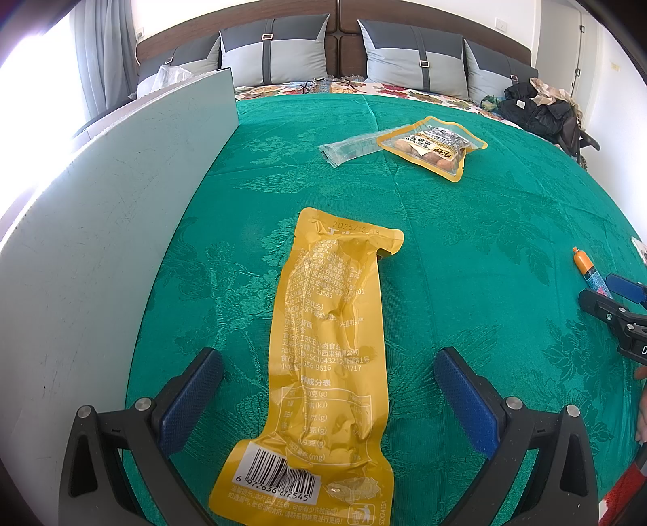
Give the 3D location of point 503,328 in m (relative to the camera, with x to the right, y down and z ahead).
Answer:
(0.105, 0.030, 0.118)

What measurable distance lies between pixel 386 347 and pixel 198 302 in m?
0.107

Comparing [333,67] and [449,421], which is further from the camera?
[333,67]

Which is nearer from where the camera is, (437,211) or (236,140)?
(437,211)

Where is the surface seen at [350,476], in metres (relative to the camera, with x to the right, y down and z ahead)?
(0.008, 0.069, 0.066)

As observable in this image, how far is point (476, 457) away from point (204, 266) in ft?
0.619

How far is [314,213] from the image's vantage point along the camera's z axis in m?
0.144

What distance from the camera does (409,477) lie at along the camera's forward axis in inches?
3.04

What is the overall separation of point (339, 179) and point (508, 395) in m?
0.202

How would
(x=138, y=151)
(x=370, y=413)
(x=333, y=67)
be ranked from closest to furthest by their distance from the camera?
(x=370, y=413)
(x=138, y=151)
(x=333, y=67)

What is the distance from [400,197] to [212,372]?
0.593ft

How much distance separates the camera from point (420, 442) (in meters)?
0.087

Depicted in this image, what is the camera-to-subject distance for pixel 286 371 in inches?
3.67

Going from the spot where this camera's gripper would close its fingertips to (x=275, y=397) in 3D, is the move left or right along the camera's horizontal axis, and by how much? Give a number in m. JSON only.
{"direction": "left", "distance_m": 0.020}

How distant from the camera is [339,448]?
7.0cm

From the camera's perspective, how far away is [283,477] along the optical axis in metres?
0.064

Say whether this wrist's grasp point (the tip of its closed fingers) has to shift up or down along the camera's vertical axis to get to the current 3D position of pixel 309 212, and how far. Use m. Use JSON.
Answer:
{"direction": "up", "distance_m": 0.074}

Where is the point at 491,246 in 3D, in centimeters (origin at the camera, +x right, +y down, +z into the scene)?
(12.4, -2.4, 15.8)

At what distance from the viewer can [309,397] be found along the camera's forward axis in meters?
0.084

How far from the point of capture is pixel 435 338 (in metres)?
0.118

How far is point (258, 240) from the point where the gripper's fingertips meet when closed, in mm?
81

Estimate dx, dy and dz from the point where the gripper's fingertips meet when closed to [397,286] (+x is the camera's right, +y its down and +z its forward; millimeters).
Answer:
(40, -30, 7)

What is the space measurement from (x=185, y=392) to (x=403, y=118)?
0.437m

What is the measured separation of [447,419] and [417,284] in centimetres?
7.7

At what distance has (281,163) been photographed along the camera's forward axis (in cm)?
22.7

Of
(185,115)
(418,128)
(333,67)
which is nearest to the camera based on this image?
(185,115)

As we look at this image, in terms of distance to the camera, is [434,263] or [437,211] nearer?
[434,263]
